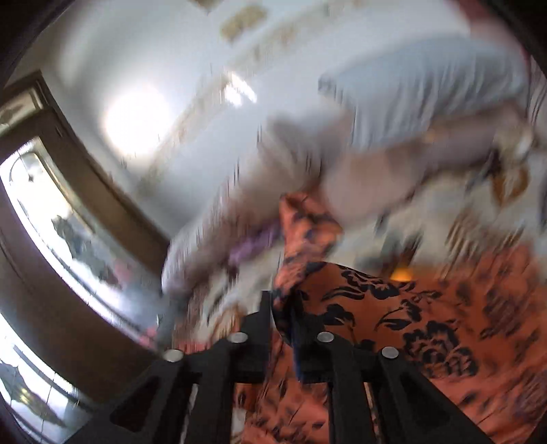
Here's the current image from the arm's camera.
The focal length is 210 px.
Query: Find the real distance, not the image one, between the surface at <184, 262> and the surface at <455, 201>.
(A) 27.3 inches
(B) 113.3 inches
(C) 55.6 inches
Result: (A)
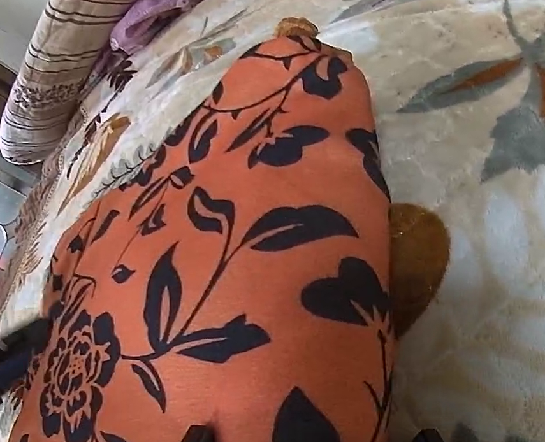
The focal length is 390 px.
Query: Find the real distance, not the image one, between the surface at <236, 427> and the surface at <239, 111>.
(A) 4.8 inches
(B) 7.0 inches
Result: (A)
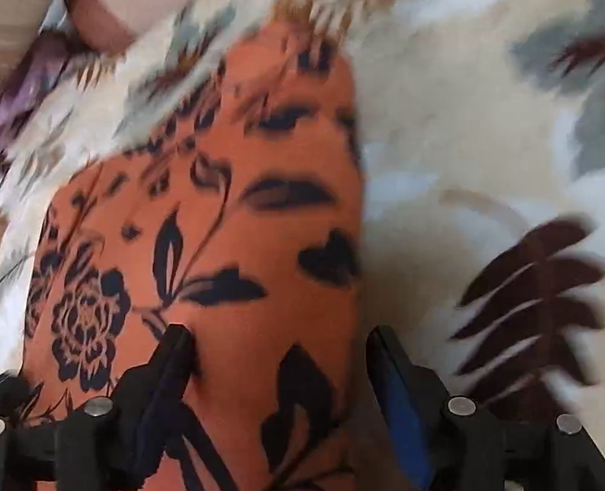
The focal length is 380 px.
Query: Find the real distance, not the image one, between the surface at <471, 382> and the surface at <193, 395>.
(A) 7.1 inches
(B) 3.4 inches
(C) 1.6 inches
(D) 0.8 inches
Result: (B)
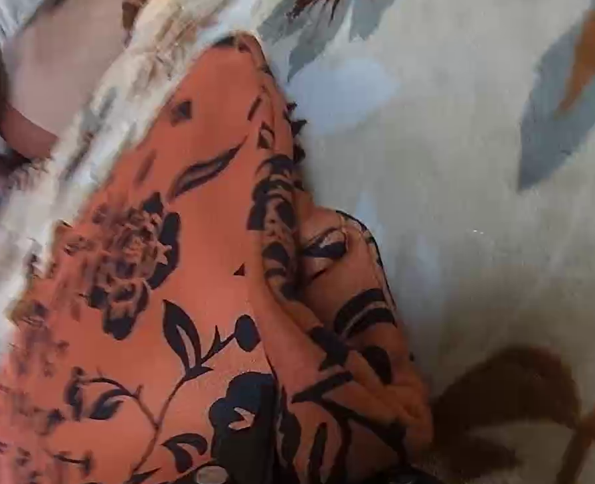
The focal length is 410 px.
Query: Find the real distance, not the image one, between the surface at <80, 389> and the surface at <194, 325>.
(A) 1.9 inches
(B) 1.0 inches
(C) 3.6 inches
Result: (C)
